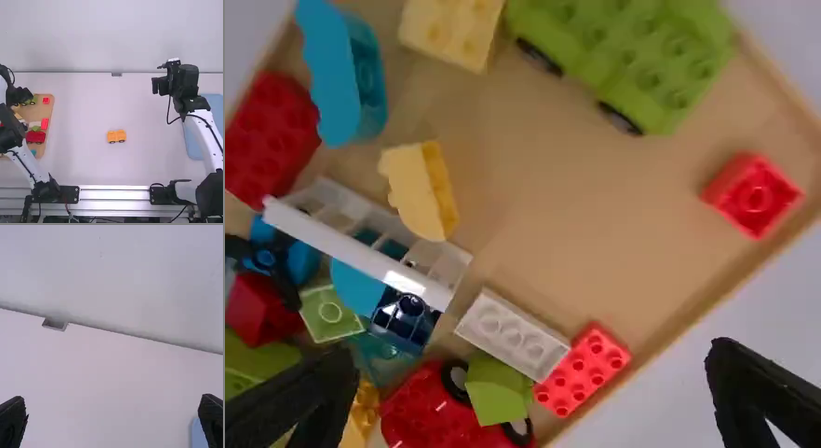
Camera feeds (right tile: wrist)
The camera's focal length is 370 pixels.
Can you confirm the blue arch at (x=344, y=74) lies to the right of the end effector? No
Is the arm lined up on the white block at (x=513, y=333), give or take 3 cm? No
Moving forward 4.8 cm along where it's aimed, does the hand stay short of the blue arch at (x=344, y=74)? Yes
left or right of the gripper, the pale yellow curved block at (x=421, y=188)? left
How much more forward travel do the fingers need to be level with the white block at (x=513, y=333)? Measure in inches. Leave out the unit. 3.6
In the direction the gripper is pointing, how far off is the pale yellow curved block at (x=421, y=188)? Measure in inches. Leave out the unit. 3.7
